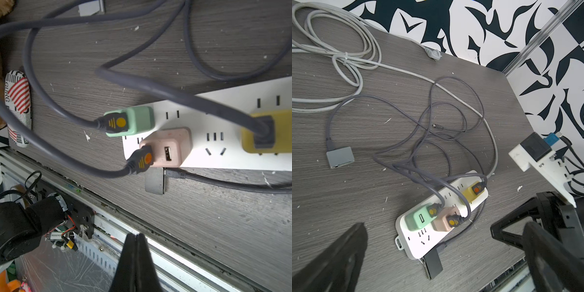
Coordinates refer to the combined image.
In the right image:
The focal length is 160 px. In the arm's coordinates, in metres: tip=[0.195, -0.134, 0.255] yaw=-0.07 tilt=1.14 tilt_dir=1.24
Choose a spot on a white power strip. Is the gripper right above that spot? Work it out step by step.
White power strip: at (426, 242)
Going straight down, the gripper lands at: (371, 251)
Error right in the image ≈ 0.085 m
Error up in the image ≈ 0.013 m
Image right, in the arm's axes = (cos(yaw), sin(yaw)) = (cos(-0.07), sin(-0.07)) = (0.998, -0.070)
Image up, in the arm's axes = (-sin(yaw), cos(yaw)) = (0.070, 0.998)
Move = error right × image right + error up × image up = 0.085 × (0.998, -0.070) + 0.013 × (0.070, 0.998) = (0.086, 0.007) m
Goal = tip + move = (0.195, -0.134) + (0.086, 0.007) = (0.281, -0.127) m
Distance to move = √(0.086² + 0.007²) = 0.086 m
Lined up (within 0.02 m)? 0.086 ≥ 0.02, so no
